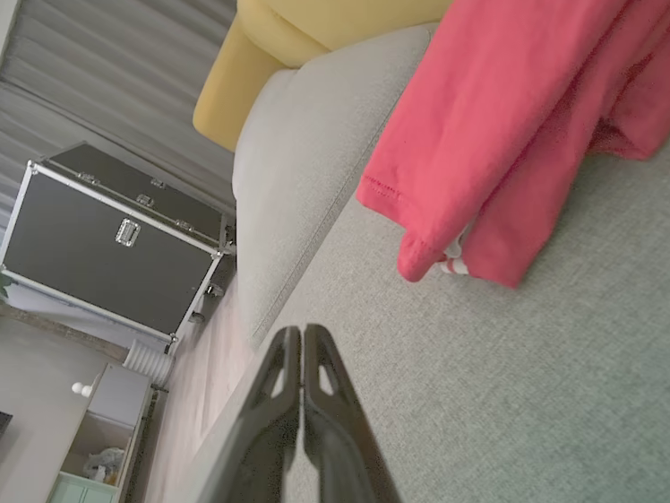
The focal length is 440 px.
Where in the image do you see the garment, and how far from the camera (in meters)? (511, 116), 0.18 m
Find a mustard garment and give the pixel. This image doesn't seem to have a mustard garment in it.
